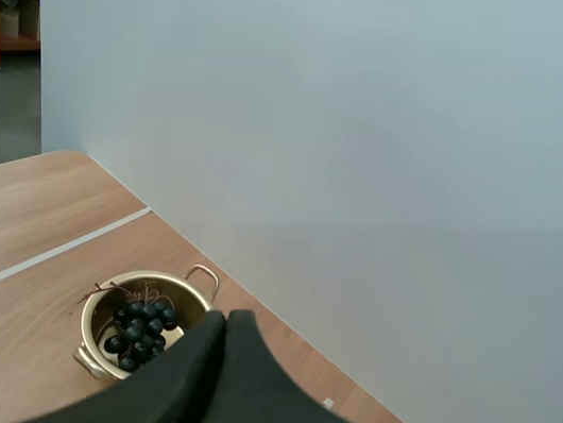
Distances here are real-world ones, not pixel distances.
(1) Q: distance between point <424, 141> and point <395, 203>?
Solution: 0.08 metres.
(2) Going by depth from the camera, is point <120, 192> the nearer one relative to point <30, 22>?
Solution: Yep.
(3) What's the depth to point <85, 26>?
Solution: 0.68 metres.
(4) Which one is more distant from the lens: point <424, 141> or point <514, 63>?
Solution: Point <424, 141>.
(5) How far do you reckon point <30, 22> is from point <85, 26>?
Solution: 1.93 metres.
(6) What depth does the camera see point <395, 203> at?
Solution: 0.50 metres.
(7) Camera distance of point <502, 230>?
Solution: 0.45 metres.
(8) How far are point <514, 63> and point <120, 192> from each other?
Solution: 0.65 metres.
